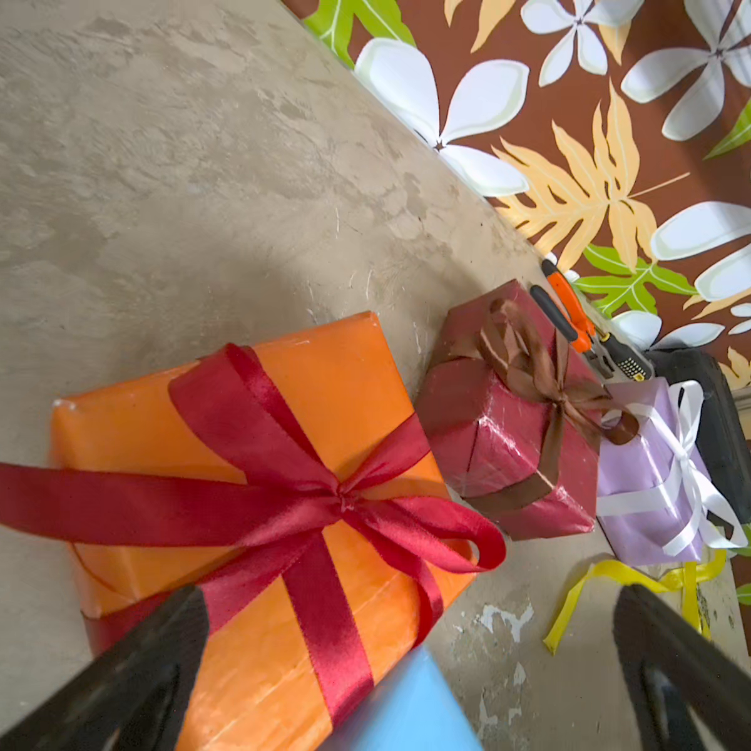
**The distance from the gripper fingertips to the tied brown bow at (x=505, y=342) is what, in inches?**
8 in

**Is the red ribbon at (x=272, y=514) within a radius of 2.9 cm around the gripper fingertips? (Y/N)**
N

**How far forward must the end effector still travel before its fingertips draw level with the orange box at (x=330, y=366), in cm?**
10 cm

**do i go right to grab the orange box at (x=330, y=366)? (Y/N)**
N

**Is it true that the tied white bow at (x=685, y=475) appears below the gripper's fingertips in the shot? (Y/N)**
N

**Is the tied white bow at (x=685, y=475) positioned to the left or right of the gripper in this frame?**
Right

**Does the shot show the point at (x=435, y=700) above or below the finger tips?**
Below

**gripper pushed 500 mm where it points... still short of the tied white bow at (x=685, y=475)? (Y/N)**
N

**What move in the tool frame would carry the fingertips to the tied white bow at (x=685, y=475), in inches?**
Right 10 in, down 7 in, forward 11 in

